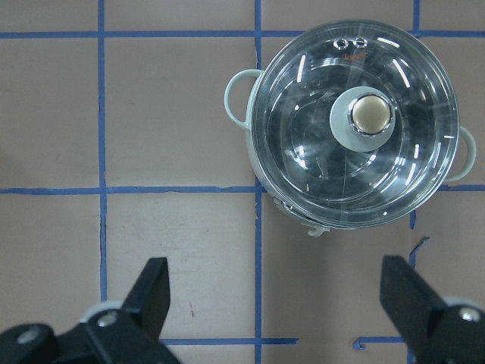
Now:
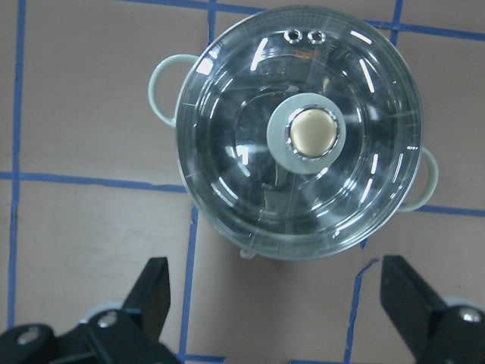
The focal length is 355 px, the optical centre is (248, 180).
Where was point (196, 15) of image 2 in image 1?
[245, 42]
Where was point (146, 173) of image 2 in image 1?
[214, 178]
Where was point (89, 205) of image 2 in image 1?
[166, 210]
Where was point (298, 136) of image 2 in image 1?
[359, 118]
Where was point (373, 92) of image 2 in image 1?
[408, 86]
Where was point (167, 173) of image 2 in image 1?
[231, 176]
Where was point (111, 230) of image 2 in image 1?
[186, 230]
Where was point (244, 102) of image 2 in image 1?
[296, 107]
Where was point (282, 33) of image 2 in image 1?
[331, 42]
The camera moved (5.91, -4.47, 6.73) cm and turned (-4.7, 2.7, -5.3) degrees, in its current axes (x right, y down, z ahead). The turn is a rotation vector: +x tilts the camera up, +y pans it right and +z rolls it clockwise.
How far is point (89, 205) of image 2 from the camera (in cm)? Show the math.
In image 1: (166, 210)
Lens distortion: small
Without the rotation = (166, 210) rotated by (4.7, -2.7, 5.3) degrees = (147, 172)
Shift in x = 147 - 89 = 58 px
Pixels from centre = 147 - 248 = -101 px
Depth = (focal length * move right - pixels from centre * move ahead) / shift = (355 * 5.91 - (-101) * 6.73) / 58 = (2098.05 - (-679.73)) / 58 = 2777.78 / 58 = 47.9 cm
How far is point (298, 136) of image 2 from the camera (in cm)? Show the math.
In image 1: (359, 118)
Lens distortion: small
Without the rotation = (359, 118) rotated by (4.7, -2.7, 5.3) degrees = (349, 98)
Shift in x = 349 - 298 = 51 px
Pixels from centre = 349 - 248 = 101 px
Depth = (focal length * move right - pixels from centre * move ahead) / shift = (355 * 5.91 - 101 * 6.73) / 51 = (2098.05 - 679.73) / 51 = 1418.32 / 51 = 27.8 cm
